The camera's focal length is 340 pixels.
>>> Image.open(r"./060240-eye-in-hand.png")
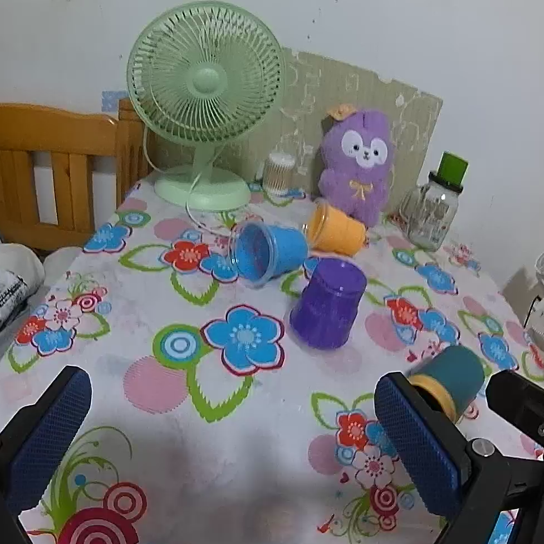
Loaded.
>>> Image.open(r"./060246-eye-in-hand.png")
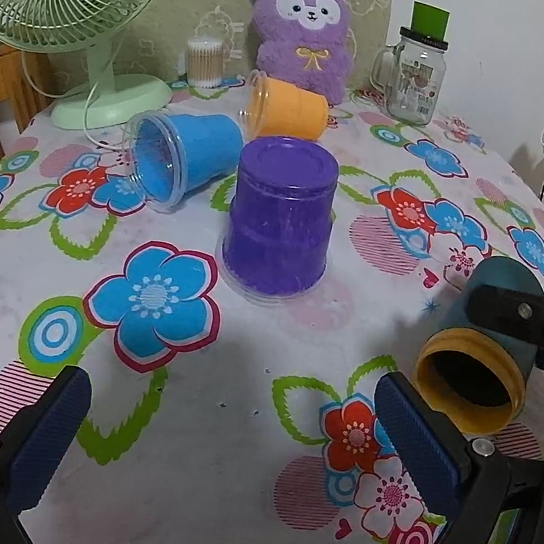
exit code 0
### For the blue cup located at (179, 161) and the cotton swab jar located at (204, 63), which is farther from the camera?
The cotton swab jar.

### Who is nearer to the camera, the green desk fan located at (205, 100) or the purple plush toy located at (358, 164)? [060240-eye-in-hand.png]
The green desk fan.

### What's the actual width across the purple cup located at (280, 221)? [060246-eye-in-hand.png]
0.06m.

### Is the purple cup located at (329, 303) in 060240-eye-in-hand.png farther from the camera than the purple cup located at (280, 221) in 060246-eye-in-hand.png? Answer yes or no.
Yes.

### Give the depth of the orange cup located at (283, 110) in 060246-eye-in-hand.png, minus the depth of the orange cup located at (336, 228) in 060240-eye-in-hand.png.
-0.16m.

